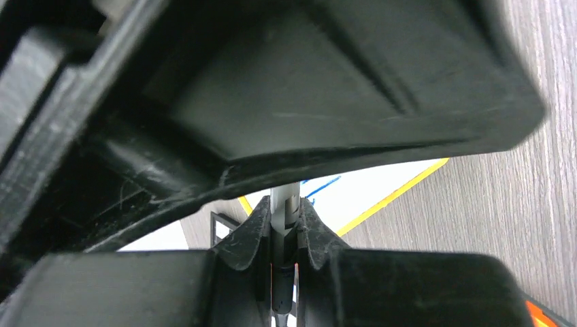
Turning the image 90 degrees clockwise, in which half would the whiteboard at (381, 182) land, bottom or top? Bottom
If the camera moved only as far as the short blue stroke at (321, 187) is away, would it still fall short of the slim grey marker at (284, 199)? No
